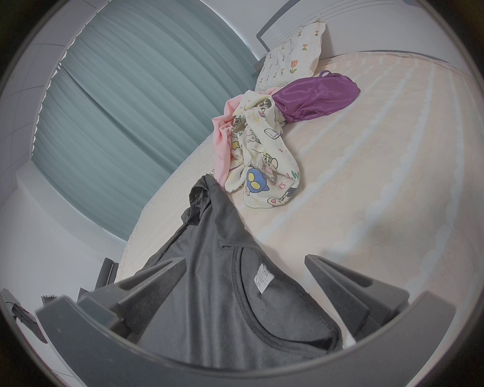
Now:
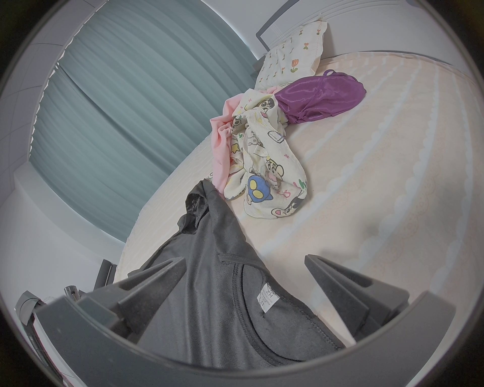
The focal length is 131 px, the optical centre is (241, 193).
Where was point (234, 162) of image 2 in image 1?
[235, 158]
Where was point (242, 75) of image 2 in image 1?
[243, 75]
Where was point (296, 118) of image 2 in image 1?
[293, 117]
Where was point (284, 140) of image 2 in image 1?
[279, 137]
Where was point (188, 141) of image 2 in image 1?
[189, 141]
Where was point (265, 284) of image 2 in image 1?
[261, 264]
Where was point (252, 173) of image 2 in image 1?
[250, 166]
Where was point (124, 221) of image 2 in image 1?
[126, 219]
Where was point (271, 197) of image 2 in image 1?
[267, 188]
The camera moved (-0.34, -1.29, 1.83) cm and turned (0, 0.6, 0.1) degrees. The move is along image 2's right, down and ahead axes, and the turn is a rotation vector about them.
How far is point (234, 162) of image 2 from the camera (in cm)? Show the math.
Match in image 1: (235, 158)
Lens distortion: small
Corrected for the turn = (235, 158) rotated by (0, -0.6, -0.1) degrees = (234, 158)
Shift in y = 158 - 162 = -4 px, too small to triangulate
Estimated depth ≈ 24.9 cm
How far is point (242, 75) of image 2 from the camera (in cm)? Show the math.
Match in image 1: (243, 75)
Lens distortion: too large to triangulate
Estimated depth ≈ 111.3 cm
